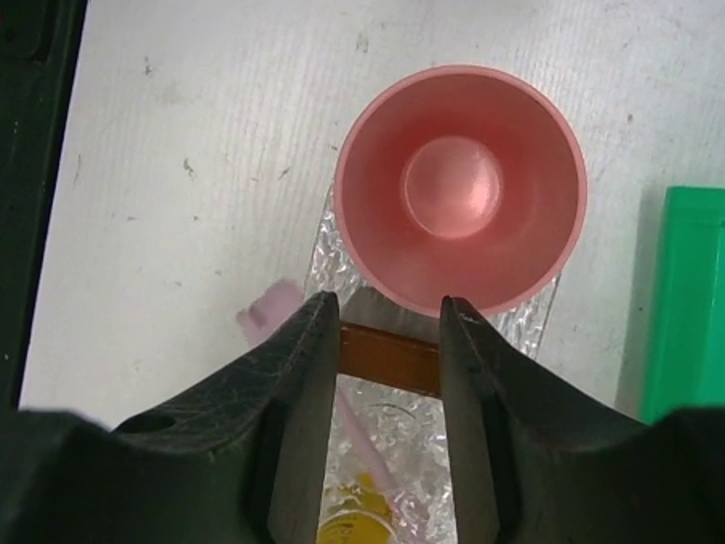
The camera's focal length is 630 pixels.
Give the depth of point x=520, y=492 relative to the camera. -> 7 cm.
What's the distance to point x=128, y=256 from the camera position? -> 32 cm.
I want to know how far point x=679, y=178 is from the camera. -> 29 cm.
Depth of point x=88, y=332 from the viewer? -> 33 cm.
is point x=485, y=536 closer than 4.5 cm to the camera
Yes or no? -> No.
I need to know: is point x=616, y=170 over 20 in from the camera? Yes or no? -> No.
